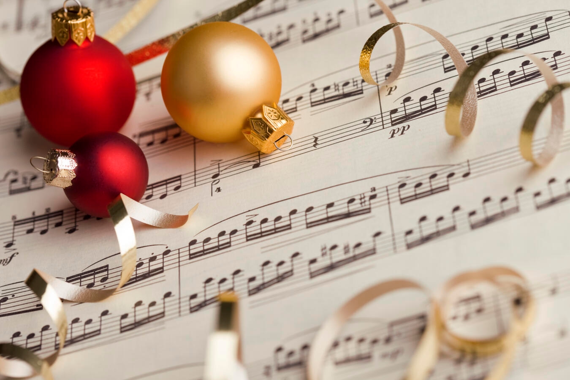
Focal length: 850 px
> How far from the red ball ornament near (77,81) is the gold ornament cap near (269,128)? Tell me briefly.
About 0.054 metres.
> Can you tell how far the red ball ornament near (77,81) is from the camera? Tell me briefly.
Somewhere near 0.226 metres.
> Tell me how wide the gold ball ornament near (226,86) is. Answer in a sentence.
I'd estimate 0.030 metres.
